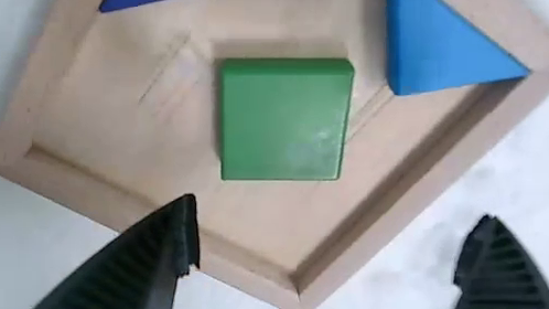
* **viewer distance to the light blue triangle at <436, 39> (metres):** 0.129
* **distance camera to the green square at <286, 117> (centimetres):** 14.3
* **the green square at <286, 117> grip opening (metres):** 0.037
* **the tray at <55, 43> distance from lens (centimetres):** 13.6
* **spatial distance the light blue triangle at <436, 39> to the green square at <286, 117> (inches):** 1.7
